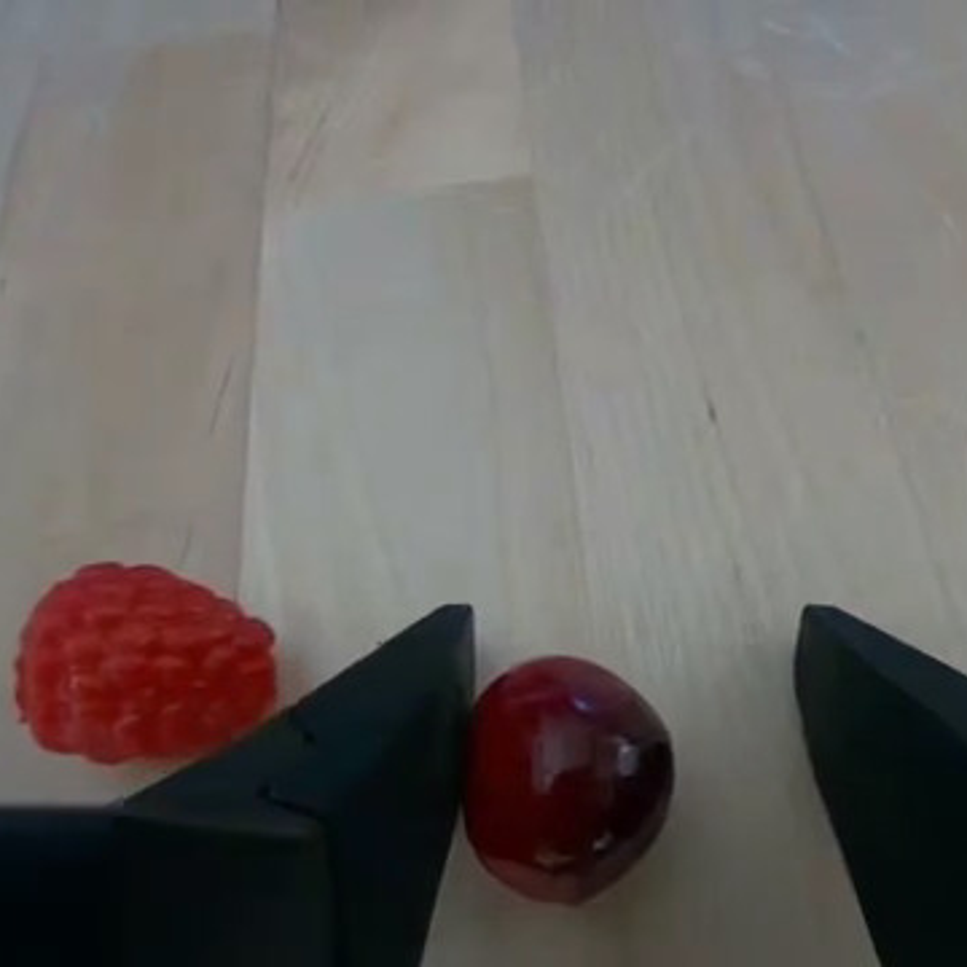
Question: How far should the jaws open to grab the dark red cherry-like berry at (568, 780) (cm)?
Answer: 2.2 centimeters, roughly.

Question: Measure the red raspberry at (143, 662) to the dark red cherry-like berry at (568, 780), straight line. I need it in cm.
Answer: roughly 4.5 centimeters

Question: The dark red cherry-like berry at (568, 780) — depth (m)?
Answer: Close to 0.086 meters.

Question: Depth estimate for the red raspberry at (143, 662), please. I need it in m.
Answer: Around 0.090 meters.

